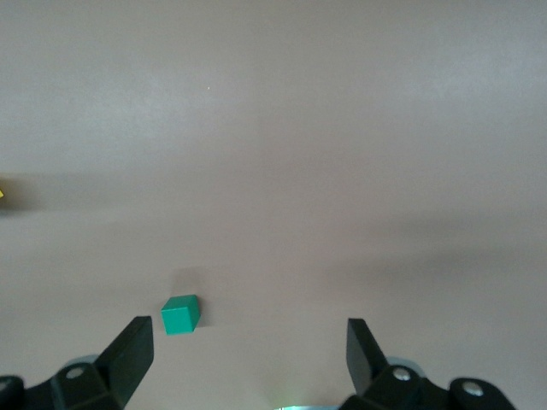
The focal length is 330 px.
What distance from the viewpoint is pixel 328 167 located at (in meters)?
0.560

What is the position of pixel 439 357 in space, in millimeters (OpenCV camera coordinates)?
(310, 285, 618)

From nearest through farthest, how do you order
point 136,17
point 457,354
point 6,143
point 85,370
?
point 85,370 < point 136,17 < point 6,143 < point 457,354

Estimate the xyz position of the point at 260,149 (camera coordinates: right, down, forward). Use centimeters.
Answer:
(-2.6, -9.5, 55.7)

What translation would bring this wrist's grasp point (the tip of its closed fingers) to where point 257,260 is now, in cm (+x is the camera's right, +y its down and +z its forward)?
(-2.1, 3.8, 43.0)

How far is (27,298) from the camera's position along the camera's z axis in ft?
2.030

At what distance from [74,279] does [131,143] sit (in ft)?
0.914

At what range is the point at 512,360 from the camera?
616mm

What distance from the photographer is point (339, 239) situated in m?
0.582

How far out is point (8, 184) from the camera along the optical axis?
579 millimetres

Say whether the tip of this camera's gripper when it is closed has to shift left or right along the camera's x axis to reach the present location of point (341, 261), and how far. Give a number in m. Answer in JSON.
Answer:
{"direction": "right", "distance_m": 0.128}

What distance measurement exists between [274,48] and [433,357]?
62.4 cm

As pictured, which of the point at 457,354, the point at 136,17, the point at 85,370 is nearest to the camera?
the point at 85,370

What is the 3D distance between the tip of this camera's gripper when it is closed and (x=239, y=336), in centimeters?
49.9

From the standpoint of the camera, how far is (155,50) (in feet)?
1.747

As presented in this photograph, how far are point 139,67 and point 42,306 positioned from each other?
0.478 metres

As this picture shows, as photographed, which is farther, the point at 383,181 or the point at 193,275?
the point at 193,275

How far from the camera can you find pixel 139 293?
61.2cm

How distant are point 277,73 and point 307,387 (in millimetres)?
581

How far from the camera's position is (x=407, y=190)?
564 millimetres

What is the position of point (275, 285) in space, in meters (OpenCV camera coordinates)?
(0.000, 0.144, 0.601)

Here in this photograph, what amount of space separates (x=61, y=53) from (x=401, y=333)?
76.5cm

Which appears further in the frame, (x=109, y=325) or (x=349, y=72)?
(x=109, y=325)

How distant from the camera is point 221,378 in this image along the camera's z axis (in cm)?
64.1

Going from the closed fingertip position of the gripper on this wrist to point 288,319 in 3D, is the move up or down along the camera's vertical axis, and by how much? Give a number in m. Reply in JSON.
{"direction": "down", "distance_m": 0.151}

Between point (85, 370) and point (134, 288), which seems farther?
point (134, 288)

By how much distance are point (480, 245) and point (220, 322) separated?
0.490 metres
